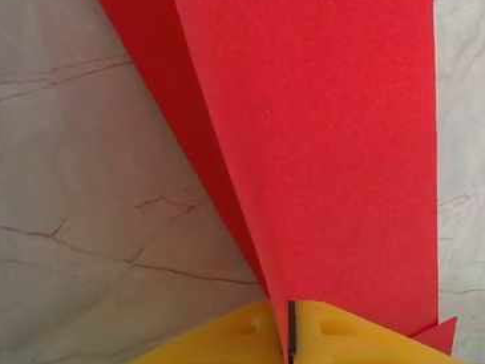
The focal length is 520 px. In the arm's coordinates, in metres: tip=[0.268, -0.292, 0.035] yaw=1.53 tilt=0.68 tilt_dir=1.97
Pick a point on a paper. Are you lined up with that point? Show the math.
Paper: at (277, 37)
Going straight down, the gripper lands at: (239, 293)
Offset right in the image ≈ 0.008 m
Offset up in the image ≈ 0.051 m
Image right, in the arm's axes = (cos(yaw), sin(yaw)) = (cos(1.53), sin(1.53)) = (0.041, 0.999)
Image up, in the arm's axes = (-sin(yaw), cos(yaw)) = (-0.999, 0.041)
Move = offset right × image right + offset up × image up = 0.008 × (0.041, 0.999) + 0.051 × (-0.999, 0.041) = (-0.051, 0.010) m
Goal = tip + move = (0.268, -0.292) + (-0.051, 0.010) = (0.217, -0.282) m
Length of the move = √((-0.051)² + 0.010²) = 0.052 m
Lined up (within 0.02 m)? 0.052 ≥ 0.02, so no
